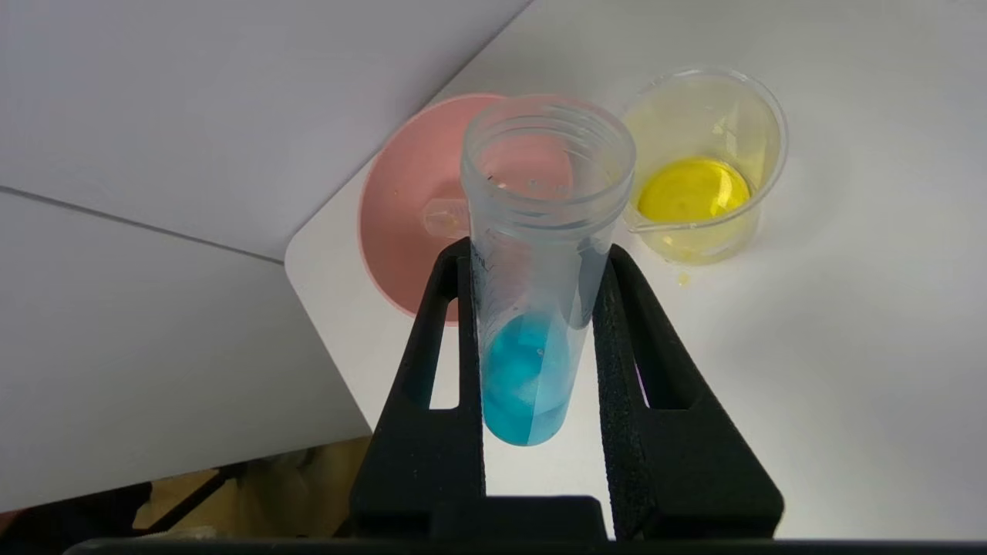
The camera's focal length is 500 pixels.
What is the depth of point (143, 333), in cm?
42.6
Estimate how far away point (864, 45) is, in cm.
30.9
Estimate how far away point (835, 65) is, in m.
0.31
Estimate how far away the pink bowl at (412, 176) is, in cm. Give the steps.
Actual size ~ 13.3 cm
Edges: (381, 290), (448, 98)
Apparent size = sqrt((448 - 381)**2 + (290 - 98)**2) = 203 px
Distance = focal length * actual size / apparent size = 500 * 13.3 / 203 = 32.8 cm
